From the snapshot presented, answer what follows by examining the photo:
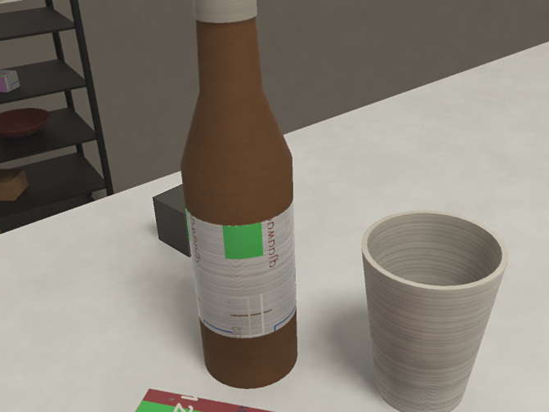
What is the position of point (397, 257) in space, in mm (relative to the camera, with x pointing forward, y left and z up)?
(368, -72, -30)

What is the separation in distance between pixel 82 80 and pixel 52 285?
1142mm

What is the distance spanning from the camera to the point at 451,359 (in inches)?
12.90

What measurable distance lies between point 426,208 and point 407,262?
0.197m

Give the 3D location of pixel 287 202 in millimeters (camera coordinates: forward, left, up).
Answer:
(335, -7, 2)

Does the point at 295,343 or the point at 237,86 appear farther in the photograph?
the point at 295,343

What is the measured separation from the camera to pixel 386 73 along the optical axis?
2783mm

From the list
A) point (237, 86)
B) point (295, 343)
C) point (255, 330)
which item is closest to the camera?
point (237, 86)

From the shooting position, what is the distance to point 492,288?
308 mm

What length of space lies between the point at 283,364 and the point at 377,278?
0.100m

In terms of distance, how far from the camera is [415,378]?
0.338 meters

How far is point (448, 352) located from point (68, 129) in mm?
1456

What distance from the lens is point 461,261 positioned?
0.360 meters

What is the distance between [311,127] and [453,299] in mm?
451

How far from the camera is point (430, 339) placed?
31.8cm

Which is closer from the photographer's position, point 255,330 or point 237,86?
point 237,86

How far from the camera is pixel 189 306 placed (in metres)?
0.451

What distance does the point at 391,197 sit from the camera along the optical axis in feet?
1.895

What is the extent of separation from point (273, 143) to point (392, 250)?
101 millimetres

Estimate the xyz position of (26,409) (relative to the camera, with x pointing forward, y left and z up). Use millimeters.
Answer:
(373, 146, -120)

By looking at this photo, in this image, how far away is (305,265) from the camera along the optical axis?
1.606ft

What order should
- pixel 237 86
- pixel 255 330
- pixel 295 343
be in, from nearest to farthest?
1. pixel 237 86
2. pixel 255 330
3. pixel 295 343
